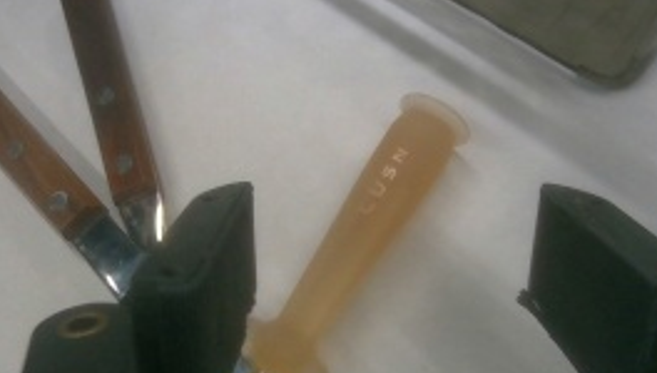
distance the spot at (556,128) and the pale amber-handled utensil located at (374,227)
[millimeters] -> Approx. 61 millimeters.
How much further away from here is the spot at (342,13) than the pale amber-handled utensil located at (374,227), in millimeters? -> Approx. 46 millimeters.
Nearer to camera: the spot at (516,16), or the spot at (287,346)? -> The spot at (287,346).
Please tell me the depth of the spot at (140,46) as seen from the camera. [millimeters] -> Approx. 191 millimeters.
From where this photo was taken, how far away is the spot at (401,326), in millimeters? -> Approx. 136 millimeters.
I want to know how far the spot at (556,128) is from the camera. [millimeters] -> Approx. 151 millimeters.
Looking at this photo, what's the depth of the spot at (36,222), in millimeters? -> Approx. 168 millimeters.
